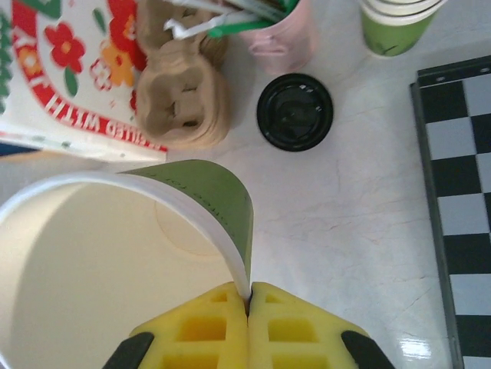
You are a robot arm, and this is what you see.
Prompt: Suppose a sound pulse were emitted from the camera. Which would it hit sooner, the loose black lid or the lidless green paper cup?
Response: the lidless green paper cup

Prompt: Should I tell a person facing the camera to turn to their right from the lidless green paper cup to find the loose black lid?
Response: no

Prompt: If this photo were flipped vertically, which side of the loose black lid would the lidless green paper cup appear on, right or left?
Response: left

